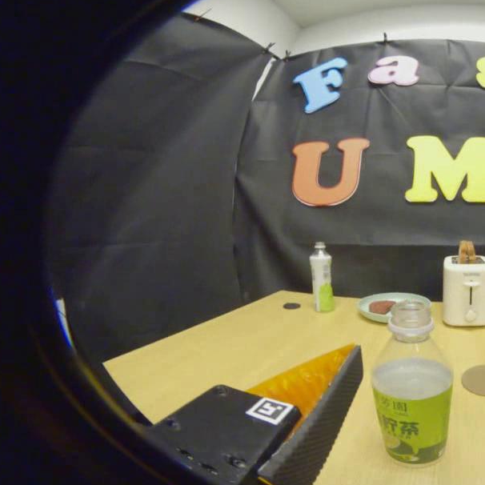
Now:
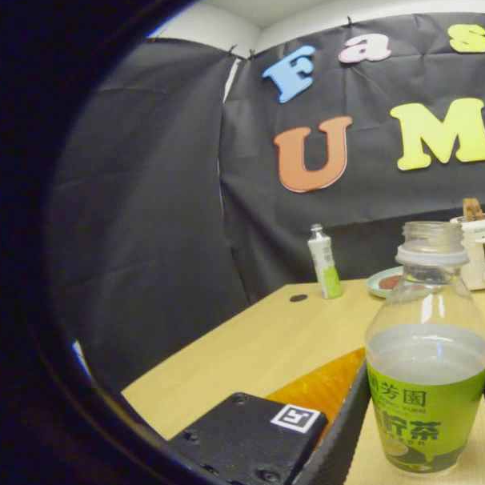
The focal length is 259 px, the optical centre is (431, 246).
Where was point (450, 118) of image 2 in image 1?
[463, 155]
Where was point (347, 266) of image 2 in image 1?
[343, 283]
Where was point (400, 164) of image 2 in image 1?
[408, 195]
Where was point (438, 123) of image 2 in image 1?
[451, 160]
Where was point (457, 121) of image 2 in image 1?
[468, 159]
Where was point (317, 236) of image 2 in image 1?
[319, 253]
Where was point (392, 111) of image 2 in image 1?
[409, 141]
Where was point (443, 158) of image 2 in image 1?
[449, 195]
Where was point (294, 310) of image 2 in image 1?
[286, 316]
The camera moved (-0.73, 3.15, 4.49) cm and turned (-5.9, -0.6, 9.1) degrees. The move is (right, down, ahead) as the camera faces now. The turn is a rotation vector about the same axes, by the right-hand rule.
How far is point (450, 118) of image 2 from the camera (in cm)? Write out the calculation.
In image 1: (463, 155)
Lens distortion: too large to triangulate
Estimated depth ~ 79.3 cm
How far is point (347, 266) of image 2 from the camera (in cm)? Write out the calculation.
In image 1: (343, 283)
Lens distortion: too large to triangulate
Estimated depth ~ 81.4 cm
